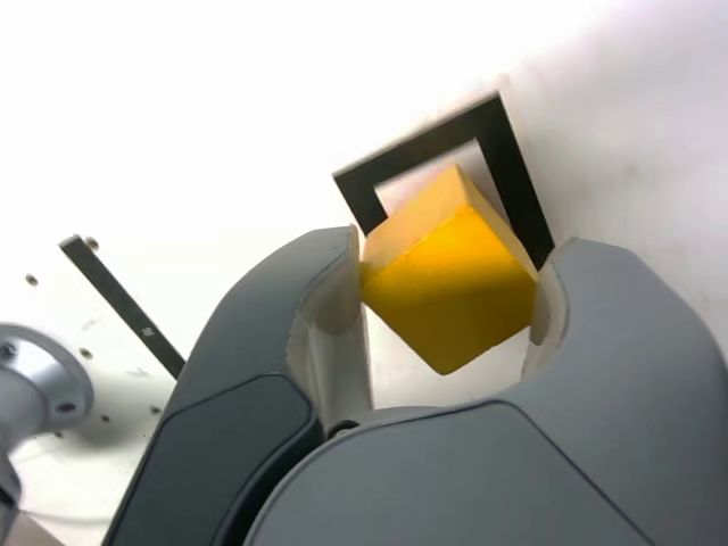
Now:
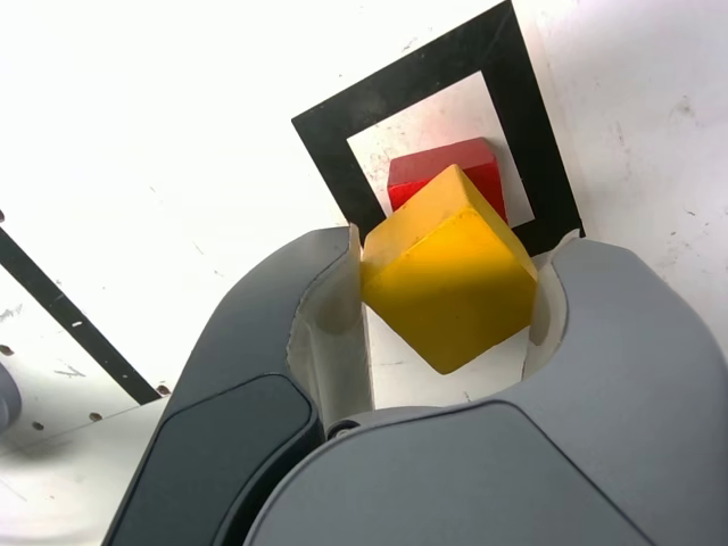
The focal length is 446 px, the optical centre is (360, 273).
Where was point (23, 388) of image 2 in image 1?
[96, 386]
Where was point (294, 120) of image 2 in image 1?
[333, 174]
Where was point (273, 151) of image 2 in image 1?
[316, 196]
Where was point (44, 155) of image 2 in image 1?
[134, 198]
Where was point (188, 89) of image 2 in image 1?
[251, 149]
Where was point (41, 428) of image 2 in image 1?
[108, 420]
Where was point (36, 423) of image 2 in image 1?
[105, 416]
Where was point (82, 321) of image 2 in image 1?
[152, 329]
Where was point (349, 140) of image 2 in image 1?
[375, 186]
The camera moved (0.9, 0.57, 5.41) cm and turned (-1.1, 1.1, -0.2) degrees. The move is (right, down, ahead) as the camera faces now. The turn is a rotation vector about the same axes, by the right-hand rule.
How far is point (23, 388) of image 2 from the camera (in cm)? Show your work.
Same point in image 1: (96, 386)
Lens distortion: small
With the camera's turn undone = (96, 386) rotated by (1.1, -1.1, 0.2) degrees = (85, 377)
Shift in x = 85 - 23 = 62 px
Pixels from centre = 85 - 360 = -275 px
Depth = (focal length × move right - pixels from centre × move ahead) / shift = (446 × 0.9 - (-275) × 5.41) / 62 = (401.4 - (-1487.75)) / 62 = 1889.15 / 62 = 30.5 cm
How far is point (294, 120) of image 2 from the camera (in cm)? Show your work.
Same point in image 1: (333, 174)
Lens distortion: small
With the camera's turn undone = (333, 174) rotated by (1.1, -1.1, 0.2) degrees = (325, 165)
Shift in y = 165 - 120 = 45 px
Pixels from centre = 165 - 273 = -108 px
Depth = (focal length × move down - pixels from centre × move ahead) / shift = (446 × 0.57 - (-108) × 5.41) / 45 = (254.22 - (-584.28)) / 45 = 838.5 / 45 = 18.6 cm
